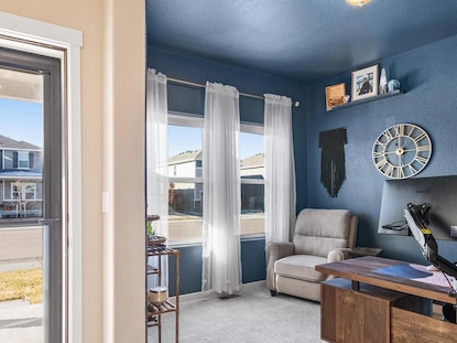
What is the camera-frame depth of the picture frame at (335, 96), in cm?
425.0
